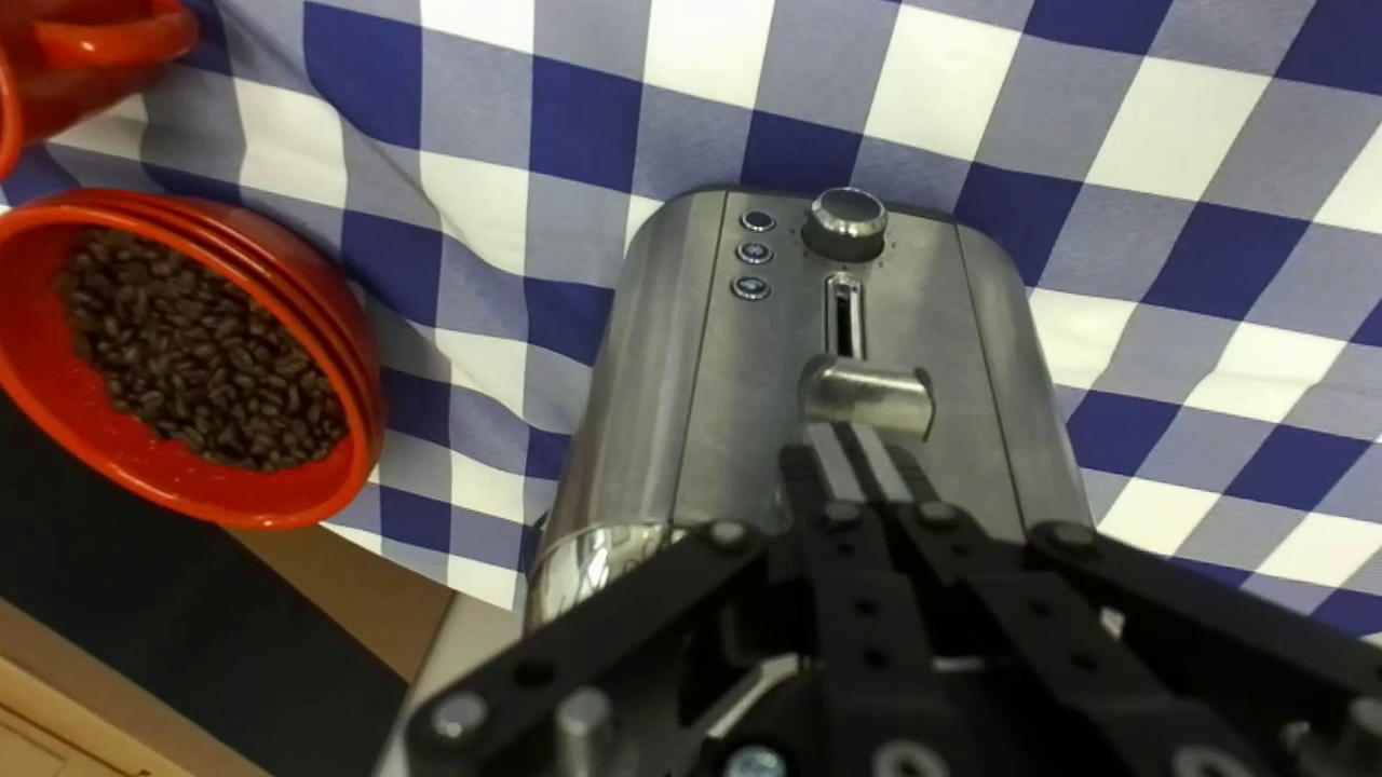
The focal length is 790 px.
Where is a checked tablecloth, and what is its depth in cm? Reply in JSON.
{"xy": [940, 81], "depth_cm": 27.1}
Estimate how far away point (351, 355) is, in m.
0.304
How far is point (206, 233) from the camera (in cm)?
27.6
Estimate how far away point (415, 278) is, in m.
0.346
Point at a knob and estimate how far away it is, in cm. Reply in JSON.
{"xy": [849, 219], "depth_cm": 25.1}
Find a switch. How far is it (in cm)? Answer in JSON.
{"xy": [870, 397], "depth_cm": 17.9}
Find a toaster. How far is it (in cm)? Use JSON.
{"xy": [757, 400], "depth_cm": 20.9}
